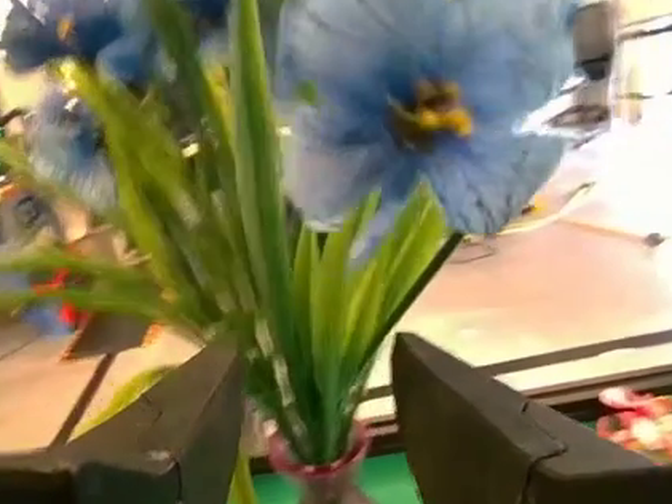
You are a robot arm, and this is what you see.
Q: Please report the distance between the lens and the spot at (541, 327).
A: 6.6 ft.
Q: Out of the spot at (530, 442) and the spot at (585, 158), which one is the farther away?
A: The spot at (585, 158).
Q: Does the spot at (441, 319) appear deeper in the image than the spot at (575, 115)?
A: no
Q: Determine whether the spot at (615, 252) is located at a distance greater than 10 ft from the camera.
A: no
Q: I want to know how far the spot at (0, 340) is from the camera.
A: About 8.8 ft.
